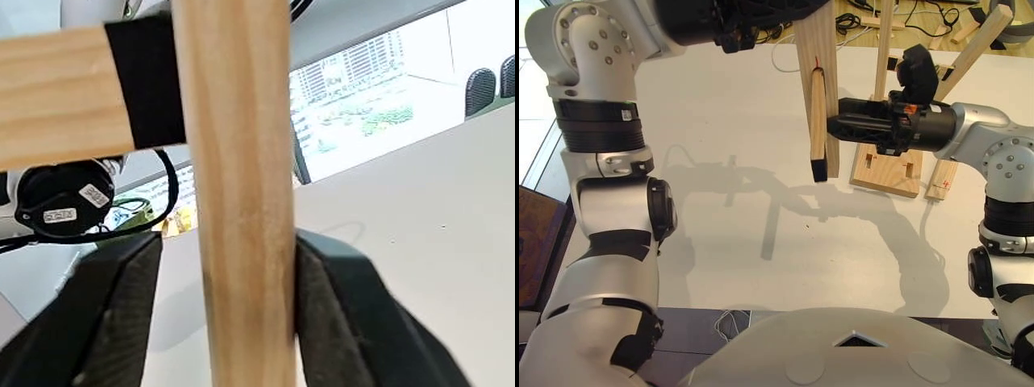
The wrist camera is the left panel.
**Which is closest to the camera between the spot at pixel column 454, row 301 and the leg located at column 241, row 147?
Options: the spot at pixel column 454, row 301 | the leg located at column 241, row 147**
the leg located at column 241, row 147

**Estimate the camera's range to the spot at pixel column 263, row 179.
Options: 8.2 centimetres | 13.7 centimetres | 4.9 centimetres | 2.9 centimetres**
8.2 centimetres

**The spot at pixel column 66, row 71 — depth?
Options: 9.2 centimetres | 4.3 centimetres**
9.2 centimetres

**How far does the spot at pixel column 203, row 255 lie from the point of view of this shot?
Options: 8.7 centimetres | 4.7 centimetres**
8.7 centimetres

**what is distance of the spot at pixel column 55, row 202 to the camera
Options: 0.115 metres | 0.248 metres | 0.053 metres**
0.248 metres

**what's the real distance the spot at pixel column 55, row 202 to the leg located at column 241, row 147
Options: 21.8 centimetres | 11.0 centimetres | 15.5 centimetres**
21.8 centimetres

